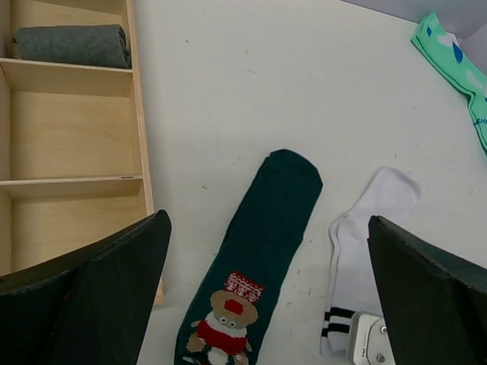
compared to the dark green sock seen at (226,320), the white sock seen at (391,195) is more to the right in this shot.
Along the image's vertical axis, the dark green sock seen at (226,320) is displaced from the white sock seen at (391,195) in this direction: down.
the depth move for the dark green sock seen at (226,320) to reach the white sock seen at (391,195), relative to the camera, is farther
